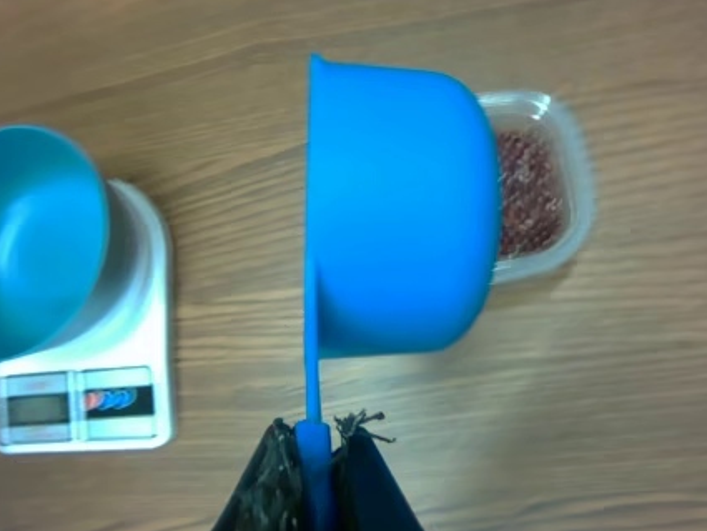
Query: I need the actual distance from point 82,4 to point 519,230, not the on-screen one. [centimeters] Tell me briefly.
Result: The estimated distance from point 519,230 to point 82,4 is 46.9 centimeters.
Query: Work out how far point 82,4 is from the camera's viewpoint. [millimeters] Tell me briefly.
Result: In this image, the depth of point 82,4 is roughly 512 millimeters.
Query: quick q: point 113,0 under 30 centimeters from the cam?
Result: No
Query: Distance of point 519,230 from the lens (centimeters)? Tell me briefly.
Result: In this image, the depth of point 519,230 is roughly 35.1 centimeters.
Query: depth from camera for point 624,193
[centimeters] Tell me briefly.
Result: Point 624,193 sits 39.0 centimeters from the camera.
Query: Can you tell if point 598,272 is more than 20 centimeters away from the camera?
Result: Yes
